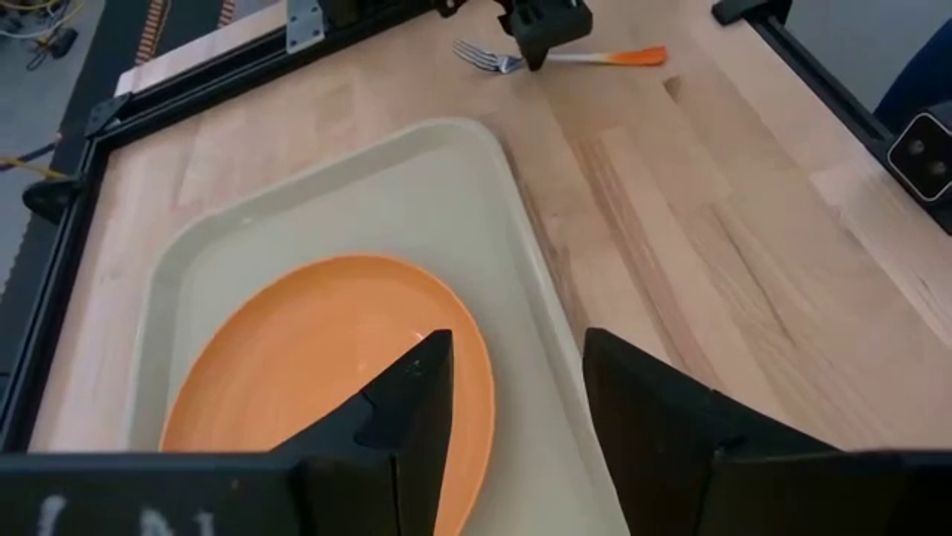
How long is a straight line from the fingertips to the plate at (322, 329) in inches?
12.2
In this wrist-cam shot, is the tray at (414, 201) on the left or the right side of the fingers?
left
How far is the tray in front of your fingers, counting only the gripper's forward direction in inches?
13.2
